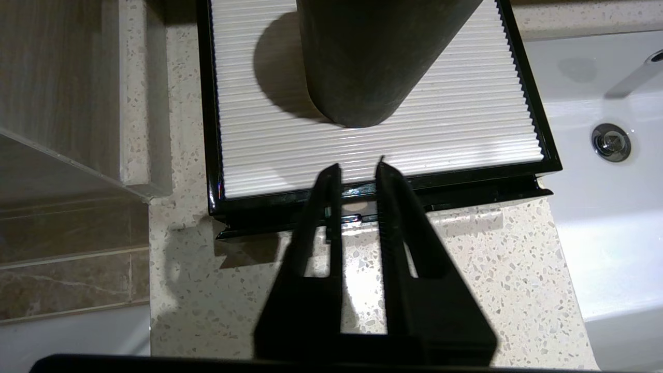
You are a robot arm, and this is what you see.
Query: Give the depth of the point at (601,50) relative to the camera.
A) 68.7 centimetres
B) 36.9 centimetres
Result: B
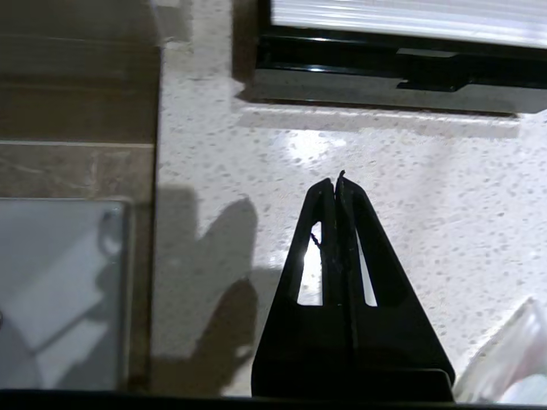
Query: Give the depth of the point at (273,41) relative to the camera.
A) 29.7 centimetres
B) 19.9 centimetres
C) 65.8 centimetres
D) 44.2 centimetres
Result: B
